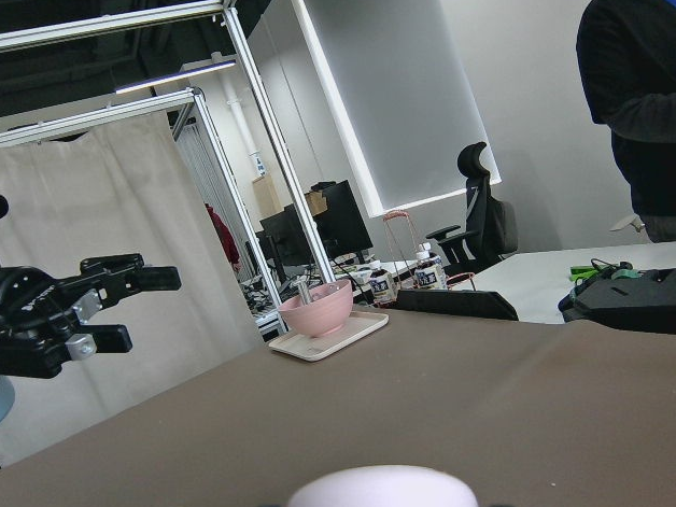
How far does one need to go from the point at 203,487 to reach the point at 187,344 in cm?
123.3

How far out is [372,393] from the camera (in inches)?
30.72

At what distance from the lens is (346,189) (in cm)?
221.3

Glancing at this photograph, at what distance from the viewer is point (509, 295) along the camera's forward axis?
4.427 feet

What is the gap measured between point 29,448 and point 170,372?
48.0cm

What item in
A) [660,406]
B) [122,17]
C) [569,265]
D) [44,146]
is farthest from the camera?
[44,146]

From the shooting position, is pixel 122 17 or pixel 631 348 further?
pixel 122 17

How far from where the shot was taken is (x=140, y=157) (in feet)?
6.142

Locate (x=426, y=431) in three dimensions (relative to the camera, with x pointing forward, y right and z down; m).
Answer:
(0.613, 0.109, 0.219)

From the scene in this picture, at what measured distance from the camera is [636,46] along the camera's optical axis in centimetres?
117.6

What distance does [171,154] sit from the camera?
193.5cm

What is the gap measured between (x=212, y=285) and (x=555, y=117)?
214.2 centimetres

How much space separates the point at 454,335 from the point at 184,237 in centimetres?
130.3

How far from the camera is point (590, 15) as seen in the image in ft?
4.021

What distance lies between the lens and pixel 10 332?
0.355 meters

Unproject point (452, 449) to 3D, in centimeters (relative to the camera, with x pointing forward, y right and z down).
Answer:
(55.3, 12.8, 21.8)

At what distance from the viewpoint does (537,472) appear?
18.33 inches

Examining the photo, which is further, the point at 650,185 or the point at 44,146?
the point at 44,146

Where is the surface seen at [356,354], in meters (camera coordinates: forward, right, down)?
(0.998, 0.038, 0.203)

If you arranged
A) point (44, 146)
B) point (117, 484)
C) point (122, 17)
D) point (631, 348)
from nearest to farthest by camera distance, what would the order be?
point (631, 348)
point (117, 484)
point (122, 17)
point (44, 146)

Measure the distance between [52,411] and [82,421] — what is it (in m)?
0.099

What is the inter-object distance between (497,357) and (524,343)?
4.9 cm

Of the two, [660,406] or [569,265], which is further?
[569,265]
